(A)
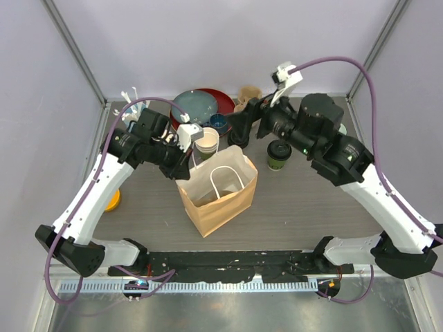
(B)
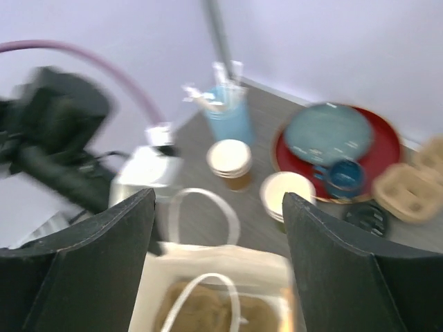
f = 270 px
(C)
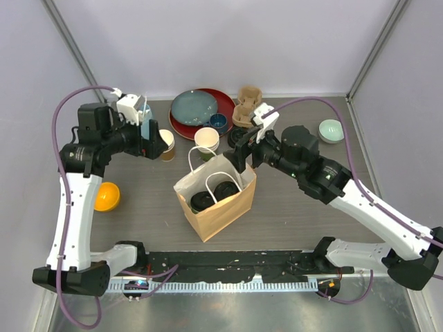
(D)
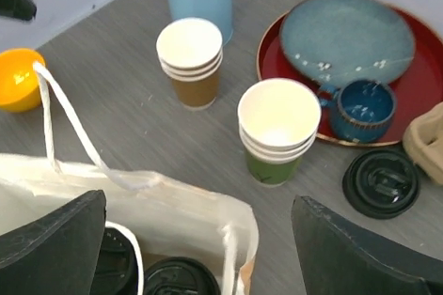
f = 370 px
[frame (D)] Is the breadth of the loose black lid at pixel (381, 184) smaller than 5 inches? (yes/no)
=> Yes.
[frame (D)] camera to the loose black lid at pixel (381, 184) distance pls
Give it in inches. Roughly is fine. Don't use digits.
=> Eighteen inches.
